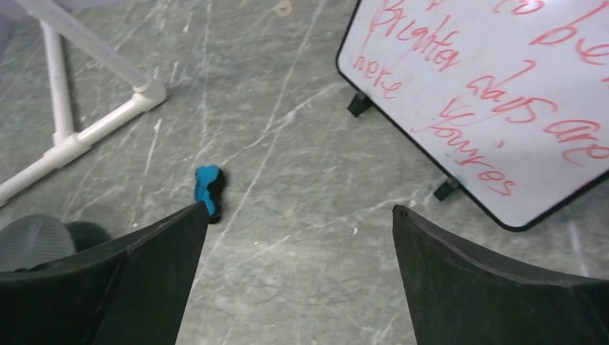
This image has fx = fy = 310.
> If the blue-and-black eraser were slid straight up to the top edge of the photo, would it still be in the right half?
no
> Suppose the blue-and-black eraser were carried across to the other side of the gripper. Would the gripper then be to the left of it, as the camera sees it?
yes
